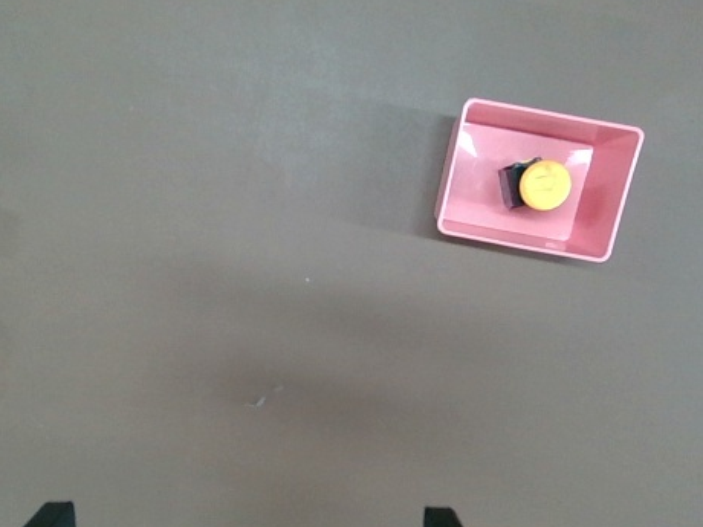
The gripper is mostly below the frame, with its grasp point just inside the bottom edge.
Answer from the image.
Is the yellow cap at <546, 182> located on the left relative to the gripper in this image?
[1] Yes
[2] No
[2]
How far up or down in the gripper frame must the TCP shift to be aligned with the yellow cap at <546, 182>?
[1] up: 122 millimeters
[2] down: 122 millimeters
[1]
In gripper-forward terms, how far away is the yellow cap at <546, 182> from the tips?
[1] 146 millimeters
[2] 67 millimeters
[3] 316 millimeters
[3]
